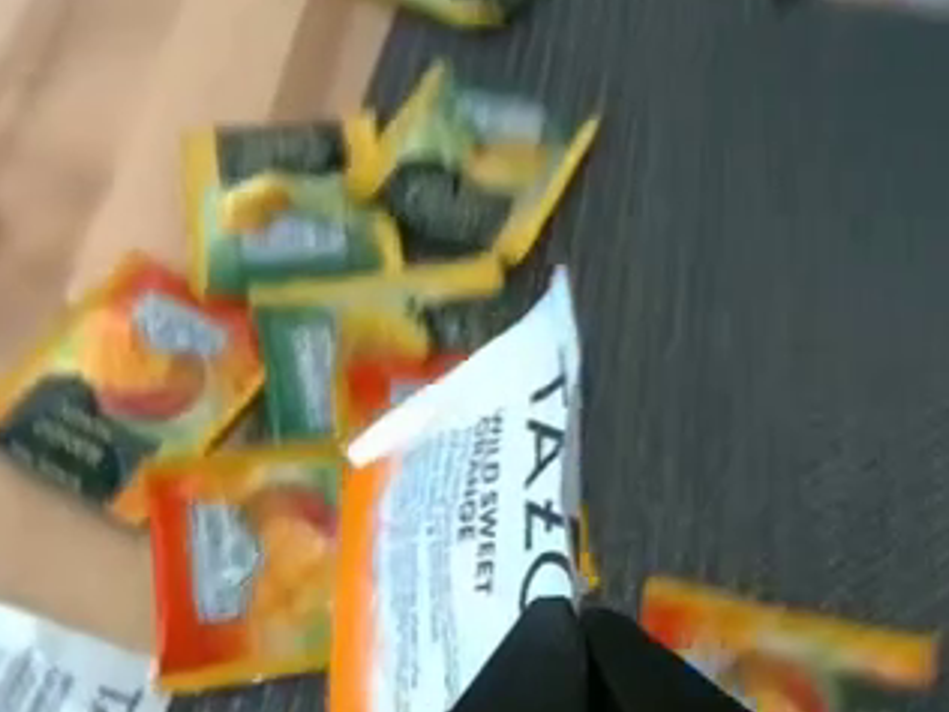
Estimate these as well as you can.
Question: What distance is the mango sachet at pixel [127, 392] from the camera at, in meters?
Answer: I'd say 0.275 m.

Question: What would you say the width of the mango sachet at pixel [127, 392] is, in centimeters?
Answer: Maybe 6.9 cm.

